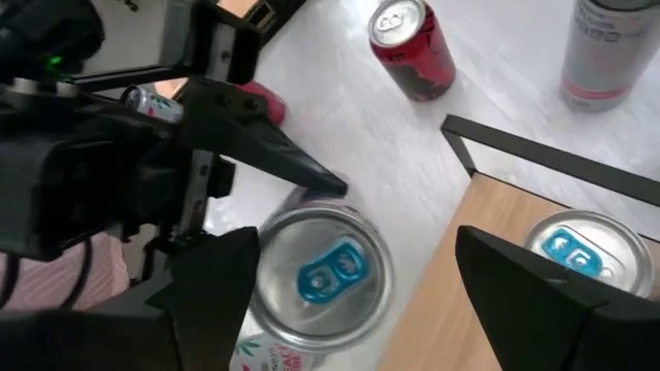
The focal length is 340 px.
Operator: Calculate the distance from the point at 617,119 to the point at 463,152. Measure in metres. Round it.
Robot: 0.17 metres
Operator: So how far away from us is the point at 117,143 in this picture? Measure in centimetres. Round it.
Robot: 15 centimetres
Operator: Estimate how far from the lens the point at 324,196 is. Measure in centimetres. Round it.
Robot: 14 centimetres
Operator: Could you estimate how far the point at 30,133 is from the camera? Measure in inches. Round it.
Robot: 5 inches
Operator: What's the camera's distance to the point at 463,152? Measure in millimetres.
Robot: 269 millimetres
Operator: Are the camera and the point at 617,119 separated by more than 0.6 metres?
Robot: No
